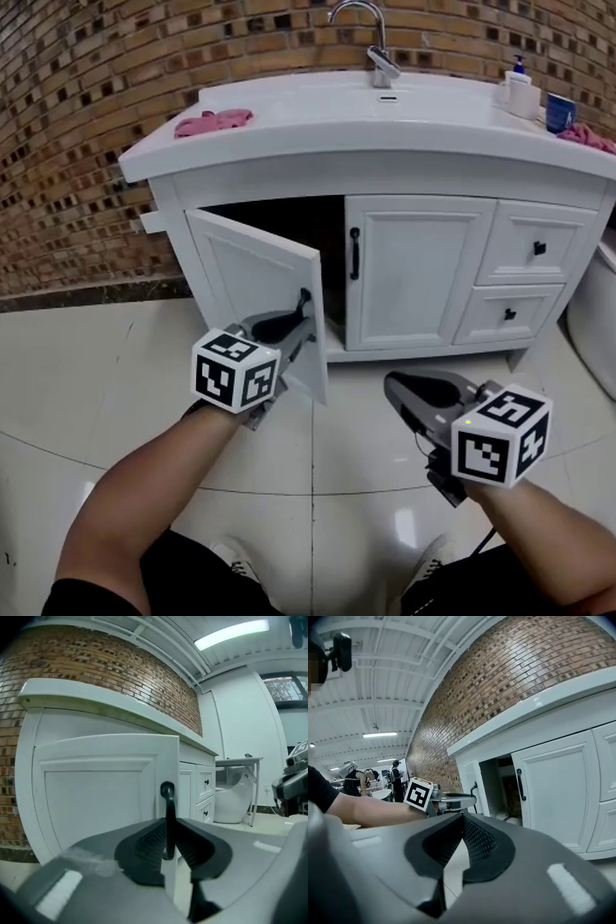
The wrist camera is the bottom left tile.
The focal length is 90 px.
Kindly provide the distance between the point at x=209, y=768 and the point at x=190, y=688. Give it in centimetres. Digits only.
194.1
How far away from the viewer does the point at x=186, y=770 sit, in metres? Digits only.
0.397
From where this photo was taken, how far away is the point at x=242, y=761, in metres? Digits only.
0.682
